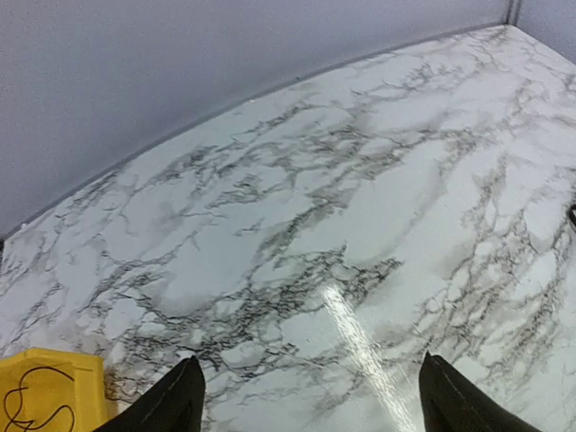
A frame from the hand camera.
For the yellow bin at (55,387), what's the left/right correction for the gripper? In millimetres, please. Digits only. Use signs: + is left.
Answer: 275
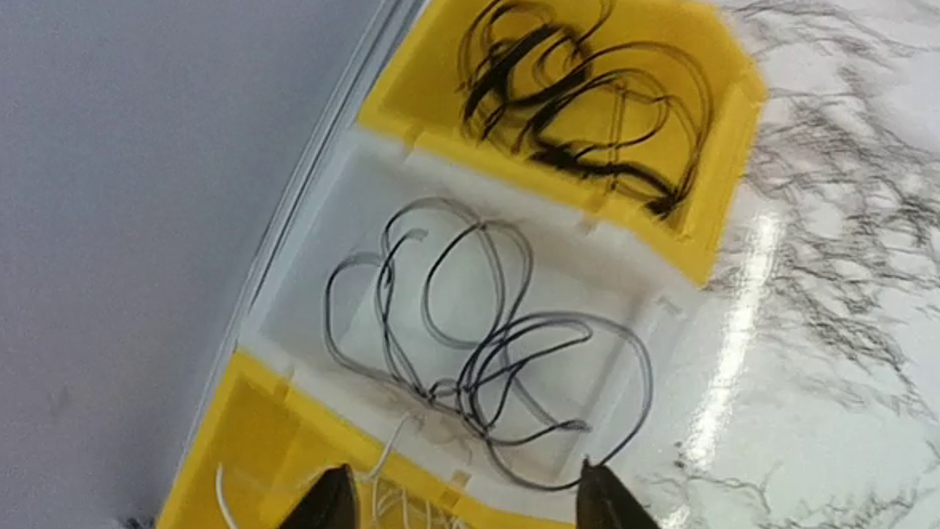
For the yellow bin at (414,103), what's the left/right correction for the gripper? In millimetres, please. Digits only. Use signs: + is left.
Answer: 26
